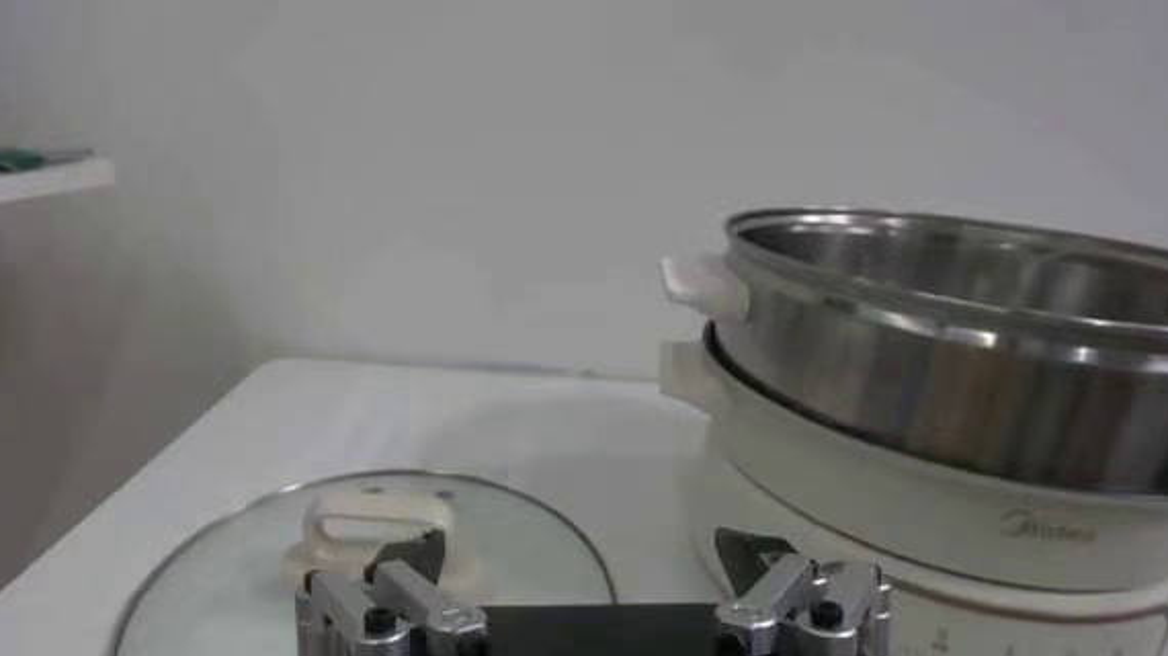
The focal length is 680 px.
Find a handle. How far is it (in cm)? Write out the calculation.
Position in the image: (701, 285)
Opposite edges: (664, 289), (746, 289)
Apparent size = 746 − 664 = 82 px
True size ≈ 4.4 cm
Depth = focal length × true size ÷ apparent size = 680 × 4.4 ÷ 82 = 36.5 cm
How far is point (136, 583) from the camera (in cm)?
41.1
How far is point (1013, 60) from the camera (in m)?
0.62
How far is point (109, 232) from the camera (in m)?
0.71
